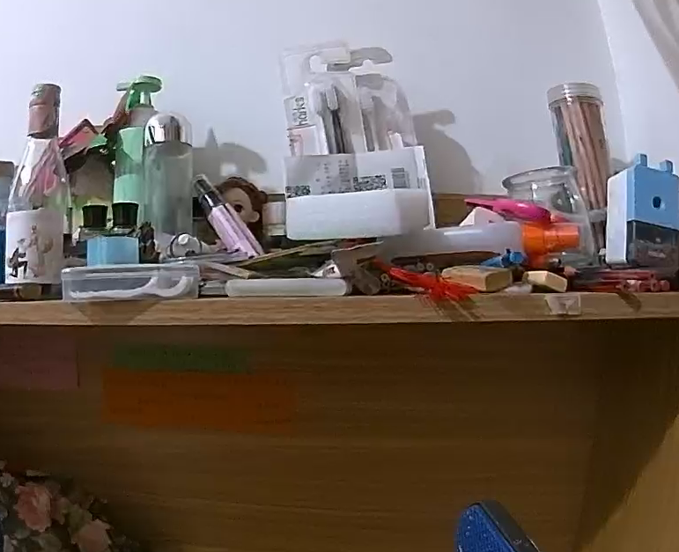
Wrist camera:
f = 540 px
> Checking: how far is the surface at (168, 241) from my camera right now? Tell me briefly.
The surface at (168, 241) sits about 15.9 inches away.
> Checking: how far is the surface at (637, 42) from my camera right now? Tell me briefly.
The surface at (637, 42) sits about 18.3 inches away.
> Checking: how far is the surface at (516, 504) from my camera right now? Tell me briefly.
The surface at (516, 504) sits about 20.0 inches away.
> Checking: how far is the surface at (598, 487) from my camera right now? Tell me briefly.
The surface at (598, 487) sits about 18.5 inches away.
